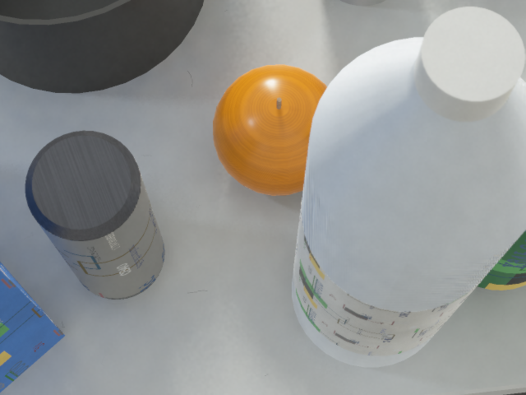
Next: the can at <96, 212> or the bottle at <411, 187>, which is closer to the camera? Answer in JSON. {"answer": "bottle"}
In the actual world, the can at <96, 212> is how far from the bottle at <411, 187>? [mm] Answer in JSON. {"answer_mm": 181}
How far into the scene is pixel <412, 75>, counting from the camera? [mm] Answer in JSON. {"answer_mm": 321}
